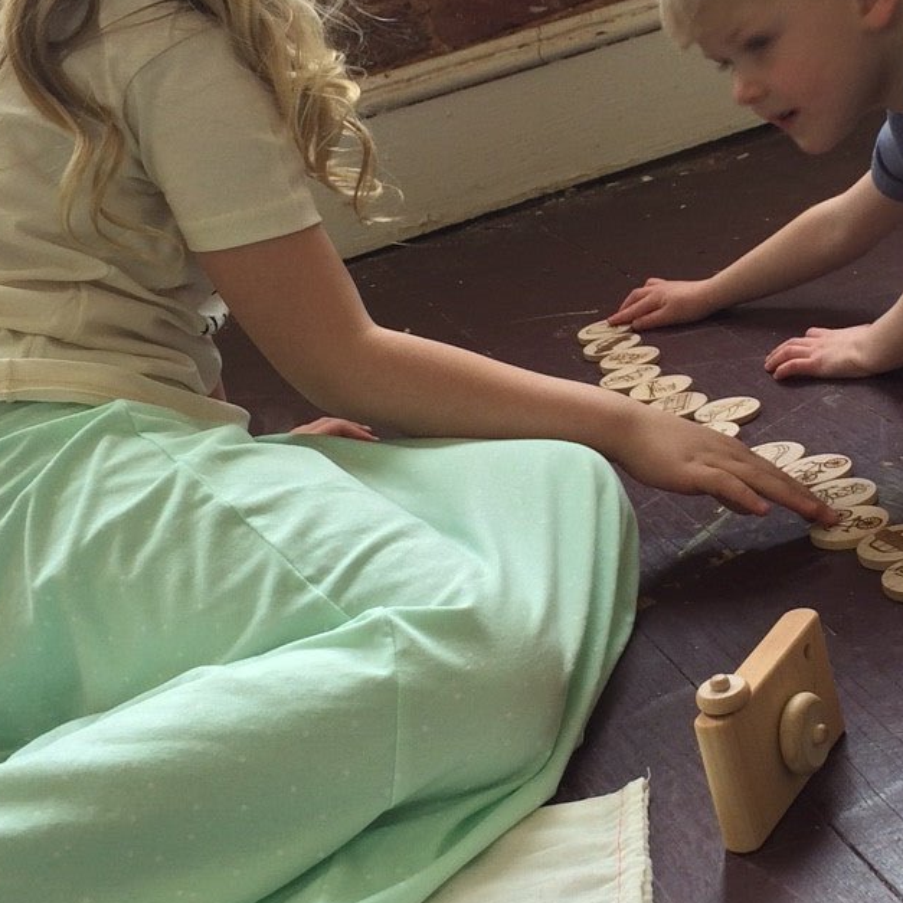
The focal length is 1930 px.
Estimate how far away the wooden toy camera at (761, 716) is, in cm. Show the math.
Edges: (809, 609), (732, 853)
Physical size ≈ 14.4 cm
Size in the image = √((809 − 732)² + (853 − 609)²) = 256 px
Distance from the camera = focal length × physical size ÷ size in the image = 1930 × 14.4 ÷ 256 = 108.6 cm
